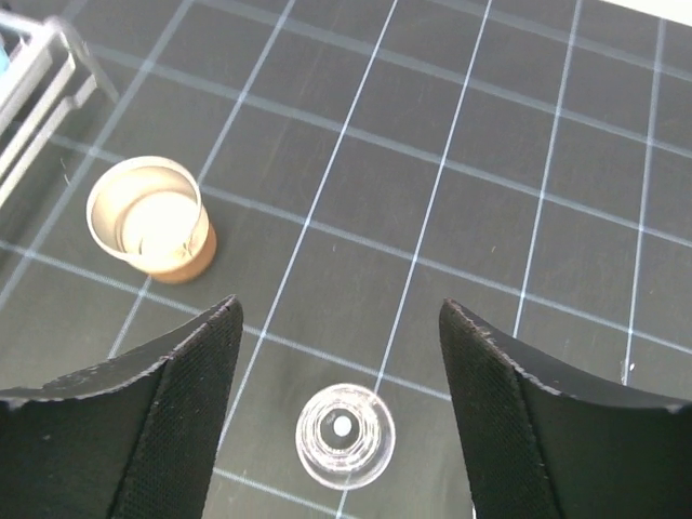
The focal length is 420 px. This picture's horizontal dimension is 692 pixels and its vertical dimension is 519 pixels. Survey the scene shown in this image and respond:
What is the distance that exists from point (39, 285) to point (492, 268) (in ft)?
1.298

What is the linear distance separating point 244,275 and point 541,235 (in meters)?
0.281

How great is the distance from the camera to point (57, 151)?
39.2 centimetres

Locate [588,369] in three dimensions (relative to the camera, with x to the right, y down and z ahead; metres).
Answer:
(0.212, 0.097, 0.369)

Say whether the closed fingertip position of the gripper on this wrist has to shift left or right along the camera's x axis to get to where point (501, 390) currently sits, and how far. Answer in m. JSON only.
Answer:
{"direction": "right", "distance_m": 0.037}

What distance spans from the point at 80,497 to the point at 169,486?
29mm

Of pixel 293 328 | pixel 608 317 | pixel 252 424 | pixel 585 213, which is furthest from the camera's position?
pixel 585 213

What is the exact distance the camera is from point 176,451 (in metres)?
0.094

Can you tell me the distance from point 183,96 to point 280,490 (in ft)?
1.221

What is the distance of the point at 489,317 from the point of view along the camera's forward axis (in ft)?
1.236

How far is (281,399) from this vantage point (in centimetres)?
34.1

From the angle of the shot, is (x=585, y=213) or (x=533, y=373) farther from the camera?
(x=585, y=213)

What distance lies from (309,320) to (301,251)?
0.063 metres

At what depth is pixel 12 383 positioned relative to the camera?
327 millimetres

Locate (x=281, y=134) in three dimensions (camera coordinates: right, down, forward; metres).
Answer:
(-0.065, -0.123, 0.418)

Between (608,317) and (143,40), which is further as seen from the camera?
(143,40)

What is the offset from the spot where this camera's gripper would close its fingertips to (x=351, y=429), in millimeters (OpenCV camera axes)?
(6, 117, 184)

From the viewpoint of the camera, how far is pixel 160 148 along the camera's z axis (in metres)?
0.402

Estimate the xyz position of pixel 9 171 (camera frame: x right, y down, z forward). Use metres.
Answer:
(-0.306, -0.079, 0.379)

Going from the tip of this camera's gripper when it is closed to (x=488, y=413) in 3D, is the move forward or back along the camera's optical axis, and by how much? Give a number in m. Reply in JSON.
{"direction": "back", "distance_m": 0.048}

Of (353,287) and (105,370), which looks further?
(353,287)

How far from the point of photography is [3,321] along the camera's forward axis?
0.341 metres

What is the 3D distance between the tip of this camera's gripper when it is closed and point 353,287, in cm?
22.6

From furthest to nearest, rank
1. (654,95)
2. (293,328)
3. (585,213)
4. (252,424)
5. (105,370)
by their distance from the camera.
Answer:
1. (654,95)
2. (585,213)
3. (293,328)
4. (252,424)
5. (105,370)

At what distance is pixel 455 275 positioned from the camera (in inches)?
15.22

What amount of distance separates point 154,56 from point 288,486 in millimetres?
429

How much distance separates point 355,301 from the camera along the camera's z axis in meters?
0.371
